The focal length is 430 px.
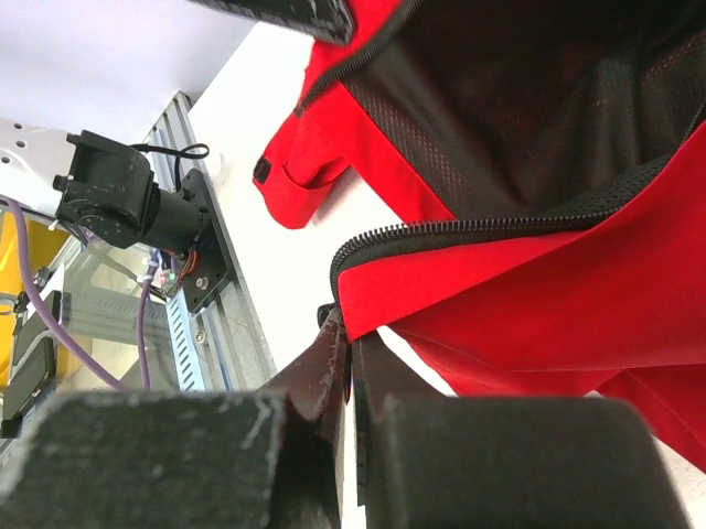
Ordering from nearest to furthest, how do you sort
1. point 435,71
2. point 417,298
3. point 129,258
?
point 417,298 → point 435,71 → point 129,258

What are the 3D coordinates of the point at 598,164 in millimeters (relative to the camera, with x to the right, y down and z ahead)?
(135, -57, 235)

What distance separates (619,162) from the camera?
0.749 feet

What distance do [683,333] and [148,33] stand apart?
0.70m

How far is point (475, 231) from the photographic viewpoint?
133mm

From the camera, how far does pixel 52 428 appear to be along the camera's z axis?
0.03m

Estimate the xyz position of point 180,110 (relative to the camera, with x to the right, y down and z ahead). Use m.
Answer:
(-0.265, -0.238, 0.648)

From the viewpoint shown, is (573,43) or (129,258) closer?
(573,43)

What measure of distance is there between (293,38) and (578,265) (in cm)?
48.3

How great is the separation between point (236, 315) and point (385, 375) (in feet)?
1.12

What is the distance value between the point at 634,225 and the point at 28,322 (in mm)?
922

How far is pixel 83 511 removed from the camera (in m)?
0.03

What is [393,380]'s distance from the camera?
8.5 cm

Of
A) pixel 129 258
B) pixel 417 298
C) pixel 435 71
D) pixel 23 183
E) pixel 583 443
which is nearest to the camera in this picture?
pixel 583 443

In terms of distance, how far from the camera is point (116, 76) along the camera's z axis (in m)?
0.62

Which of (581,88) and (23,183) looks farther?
(23,183)

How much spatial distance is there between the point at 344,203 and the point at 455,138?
0.15m

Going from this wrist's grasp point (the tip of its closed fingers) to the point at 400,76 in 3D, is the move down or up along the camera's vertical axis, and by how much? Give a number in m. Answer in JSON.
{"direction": "up", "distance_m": 0.113}

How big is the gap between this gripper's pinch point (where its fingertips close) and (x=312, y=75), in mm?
134

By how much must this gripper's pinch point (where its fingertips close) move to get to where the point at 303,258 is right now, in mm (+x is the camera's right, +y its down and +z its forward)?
(-43, -26, 224)

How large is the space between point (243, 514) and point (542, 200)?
24.9 centimetres

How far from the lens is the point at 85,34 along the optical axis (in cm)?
57.2

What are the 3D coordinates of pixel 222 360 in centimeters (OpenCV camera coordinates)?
(-12.3, 8.7, 39.8)

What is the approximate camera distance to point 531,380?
0.545ft

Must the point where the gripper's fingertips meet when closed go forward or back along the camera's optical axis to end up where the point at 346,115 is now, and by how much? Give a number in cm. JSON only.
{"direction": "forward", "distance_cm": 6.9}

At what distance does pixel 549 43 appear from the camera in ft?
0.80
